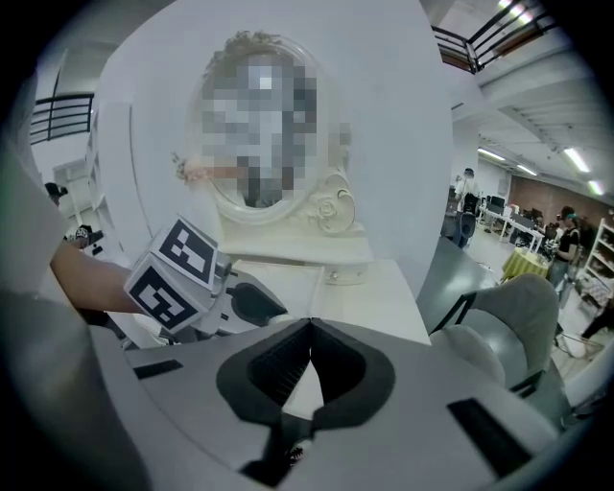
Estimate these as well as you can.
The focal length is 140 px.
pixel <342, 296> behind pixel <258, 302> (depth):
14.6 cm
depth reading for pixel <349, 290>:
36.3 cm
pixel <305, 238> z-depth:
46.5 cm
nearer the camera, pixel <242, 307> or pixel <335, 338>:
pixel <335, 338>
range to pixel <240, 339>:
6.5 cm
